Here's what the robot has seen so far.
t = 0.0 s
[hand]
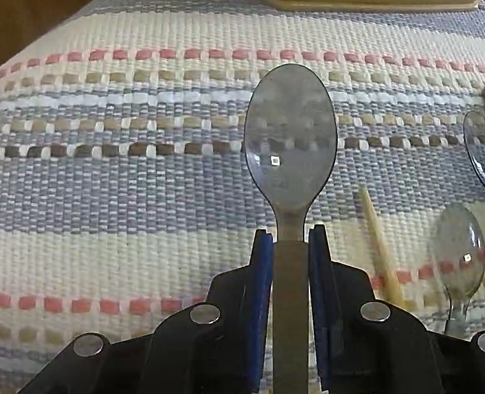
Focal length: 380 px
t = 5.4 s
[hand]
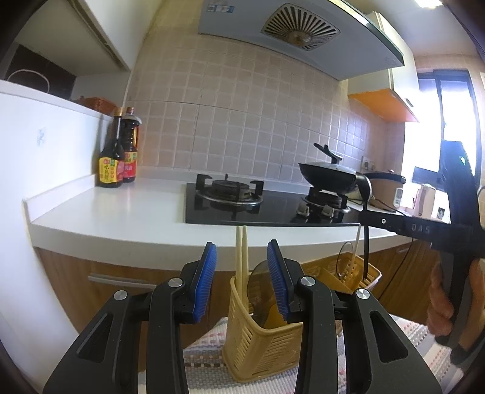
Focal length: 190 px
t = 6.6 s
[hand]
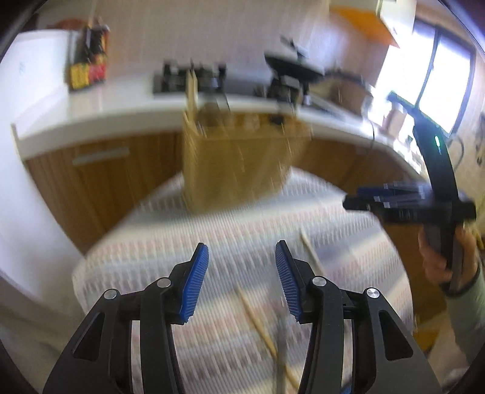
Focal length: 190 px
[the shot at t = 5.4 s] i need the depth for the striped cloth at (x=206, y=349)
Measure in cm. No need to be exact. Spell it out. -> twenty centimetres
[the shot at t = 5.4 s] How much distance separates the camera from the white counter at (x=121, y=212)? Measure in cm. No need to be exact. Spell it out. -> thirty-four centimetres
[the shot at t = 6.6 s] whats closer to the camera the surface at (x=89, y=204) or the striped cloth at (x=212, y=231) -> the striped cloth at (x=212, y=231)
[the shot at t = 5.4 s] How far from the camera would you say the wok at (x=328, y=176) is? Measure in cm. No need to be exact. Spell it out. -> sixty-three centimetres
